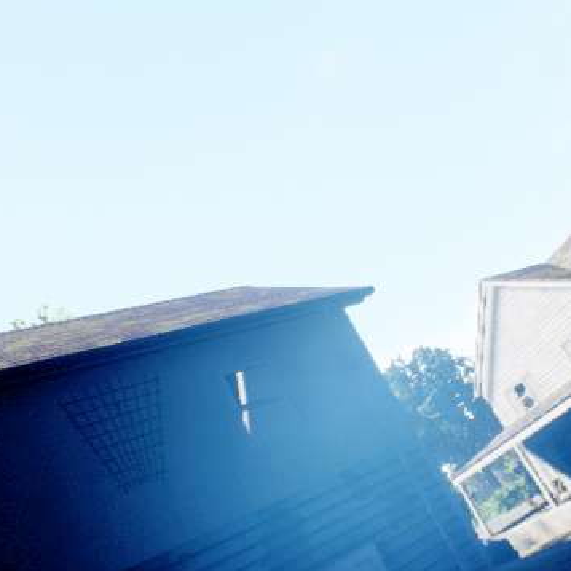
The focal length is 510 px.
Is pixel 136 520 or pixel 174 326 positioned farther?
pixel 174 326

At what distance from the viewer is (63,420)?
8425mm

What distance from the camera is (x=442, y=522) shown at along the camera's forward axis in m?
8.32

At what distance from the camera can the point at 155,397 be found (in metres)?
8.95

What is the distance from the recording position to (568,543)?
20.8 feet

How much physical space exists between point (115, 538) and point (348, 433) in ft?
13.4

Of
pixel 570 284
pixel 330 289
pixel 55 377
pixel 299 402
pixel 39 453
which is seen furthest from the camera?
pixel 570 284

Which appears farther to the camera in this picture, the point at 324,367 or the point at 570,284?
the point at 570,284

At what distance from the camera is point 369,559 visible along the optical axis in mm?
7357

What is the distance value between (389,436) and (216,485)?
10.7ft

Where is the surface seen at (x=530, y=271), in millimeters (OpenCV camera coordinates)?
(13109, -694, 25698)

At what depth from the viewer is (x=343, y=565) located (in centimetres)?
744

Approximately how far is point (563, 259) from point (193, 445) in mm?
24024

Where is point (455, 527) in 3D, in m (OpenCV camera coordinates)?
(3.07, 4.39, 8.43)

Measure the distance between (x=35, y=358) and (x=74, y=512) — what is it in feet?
9.06

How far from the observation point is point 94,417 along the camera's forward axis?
8546 millimetres

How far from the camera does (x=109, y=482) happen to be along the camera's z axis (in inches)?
313

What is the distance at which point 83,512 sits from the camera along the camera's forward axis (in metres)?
7.61

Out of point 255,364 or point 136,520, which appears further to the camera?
point 255,364

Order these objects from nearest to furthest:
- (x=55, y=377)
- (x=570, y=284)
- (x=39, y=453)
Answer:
(x=39, y=453) → (x=55, y=377) → (x=570, y=284)

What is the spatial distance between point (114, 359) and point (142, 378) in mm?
551

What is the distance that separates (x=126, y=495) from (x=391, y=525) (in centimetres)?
429

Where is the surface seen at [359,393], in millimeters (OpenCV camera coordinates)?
(1499, 2168, 9835)
